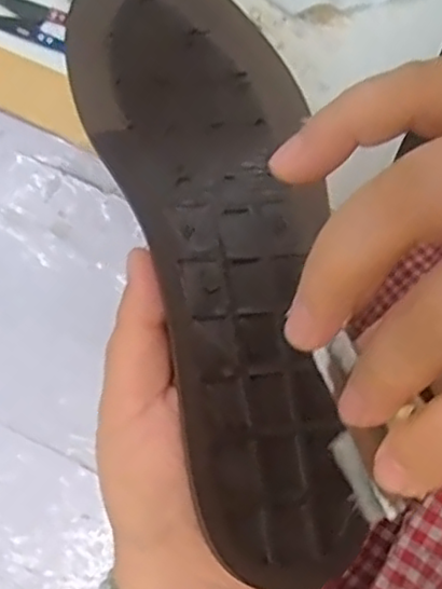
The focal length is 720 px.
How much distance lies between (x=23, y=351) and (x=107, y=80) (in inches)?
6.01

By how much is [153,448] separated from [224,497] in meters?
0.028

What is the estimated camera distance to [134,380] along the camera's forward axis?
23.8 cm

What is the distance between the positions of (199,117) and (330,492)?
150 mm

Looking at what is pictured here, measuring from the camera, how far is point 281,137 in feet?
0.928

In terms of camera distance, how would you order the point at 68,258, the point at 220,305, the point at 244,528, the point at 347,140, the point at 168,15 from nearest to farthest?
the point at 347,140 < the point at 244,528 < the point at 220,305 < the point at 168,15 < the point at 68,258

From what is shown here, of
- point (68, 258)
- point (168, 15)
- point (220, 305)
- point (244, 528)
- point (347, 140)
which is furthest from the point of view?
point (68, 258)

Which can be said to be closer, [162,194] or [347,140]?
[347,140]

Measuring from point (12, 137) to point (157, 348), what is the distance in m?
0.202

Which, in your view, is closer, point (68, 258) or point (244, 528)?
point (244, 528)

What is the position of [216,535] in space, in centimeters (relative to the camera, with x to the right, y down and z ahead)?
(-0.2, 7.5, 22.1)

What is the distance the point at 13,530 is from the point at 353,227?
26.4cm

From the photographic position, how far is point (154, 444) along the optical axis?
9.10 inches

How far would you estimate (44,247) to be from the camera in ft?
1.240

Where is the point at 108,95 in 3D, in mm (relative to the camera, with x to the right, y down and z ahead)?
(-44, -77, 282)

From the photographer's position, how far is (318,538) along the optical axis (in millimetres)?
234

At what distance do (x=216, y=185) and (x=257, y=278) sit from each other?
0.129 ft

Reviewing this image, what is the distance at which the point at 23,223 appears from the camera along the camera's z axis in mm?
380

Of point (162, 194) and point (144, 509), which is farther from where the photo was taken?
point (162, 194)

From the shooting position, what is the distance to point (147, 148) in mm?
272

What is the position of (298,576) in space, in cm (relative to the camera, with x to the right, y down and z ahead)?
(2.5, 9.1, 22.7)

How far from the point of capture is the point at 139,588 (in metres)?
0.235

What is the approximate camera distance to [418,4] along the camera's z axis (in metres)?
0.403
